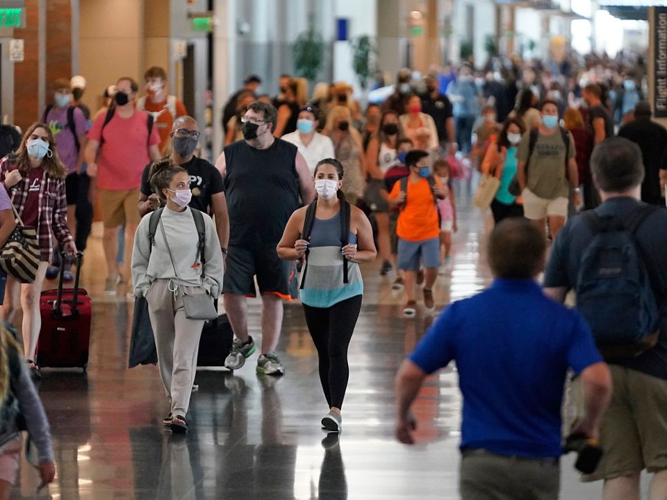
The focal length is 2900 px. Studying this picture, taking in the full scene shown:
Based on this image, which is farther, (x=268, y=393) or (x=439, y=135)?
(x=439, y=135)

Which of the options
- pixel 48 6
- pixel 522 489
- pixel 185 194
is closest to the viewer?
pixel 522 489

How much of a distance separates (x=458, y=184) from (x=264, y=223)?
38.8 metres

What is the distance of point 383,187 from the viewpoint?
30.9m

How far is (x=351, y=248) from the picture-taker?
642 inches

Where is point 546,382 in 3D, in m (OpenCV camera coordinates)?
(0.63, 0.39, 8.56)

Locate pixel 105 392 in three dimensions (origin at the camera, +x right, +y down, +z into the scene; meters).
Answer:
(-1.49, 0.93, 18.88)

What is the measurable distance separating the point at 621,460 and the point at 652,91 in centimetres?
2199

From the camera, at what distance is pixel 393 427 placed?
16.8 m

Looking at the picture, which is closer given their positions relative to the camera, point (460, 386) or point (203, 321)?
point (460, 386)

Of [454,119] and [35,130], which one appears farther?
[454,119]

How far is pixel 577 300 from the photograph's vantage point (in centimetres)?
1037

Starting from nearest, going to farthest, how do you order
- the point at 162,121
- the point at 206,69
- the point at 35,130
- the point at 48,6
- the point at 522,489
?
the point at 522,489 < the point at 35,130 < the point at 162,121 < the point at 48,6 < the point at 206,69

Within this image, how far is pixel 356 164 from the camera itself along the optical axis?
2986 cm

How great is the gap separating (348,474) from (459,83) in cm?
4843

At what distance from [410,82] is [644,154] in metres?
22.3

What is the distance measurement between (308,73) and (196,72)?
49.8ft

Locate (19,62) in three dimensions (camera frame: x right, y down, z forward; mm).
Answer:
(-3821, -2281, 35287)

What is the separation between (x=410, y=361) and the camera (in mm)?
8648

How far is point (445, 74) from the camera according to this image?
72746 millimetres

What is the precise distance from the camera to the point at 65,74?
37.8m

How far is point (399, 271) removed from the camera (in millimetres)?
28812

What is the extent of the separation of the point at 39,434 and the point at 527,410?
253 centimetres
